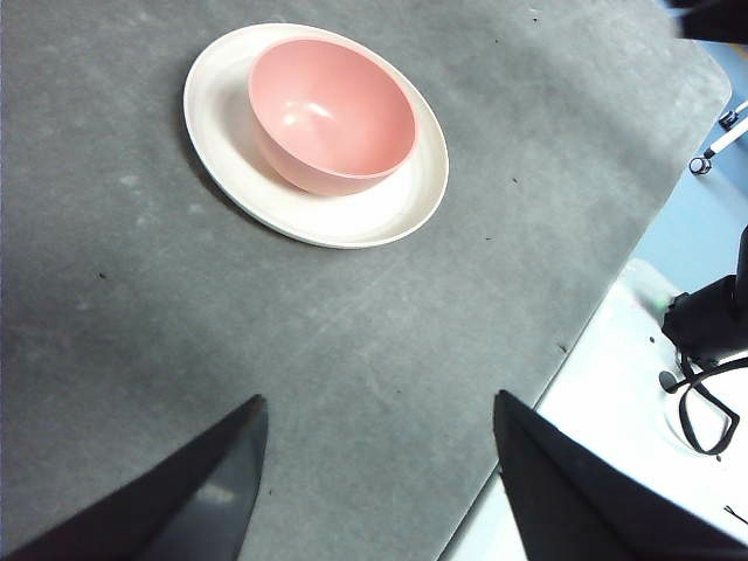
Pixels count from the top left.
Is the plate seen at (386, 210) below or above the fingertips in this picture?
Above.
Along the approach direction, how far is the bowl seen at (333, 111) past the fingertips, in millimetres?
333 millimetres.
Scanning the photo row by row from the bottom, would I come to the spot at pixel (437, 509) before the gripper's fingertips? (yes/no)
Yes.
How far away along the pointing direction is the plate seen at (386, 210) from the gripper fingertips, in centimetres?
29 centimetres.
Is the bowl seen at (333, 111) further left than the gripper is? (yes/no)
Yes.
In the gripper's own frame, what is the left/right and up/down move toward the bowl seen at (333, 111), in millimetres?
Left by 40 millimetres; up by 50 millimetres.
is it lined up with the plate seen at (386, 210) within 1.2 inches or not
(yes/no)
Yes.
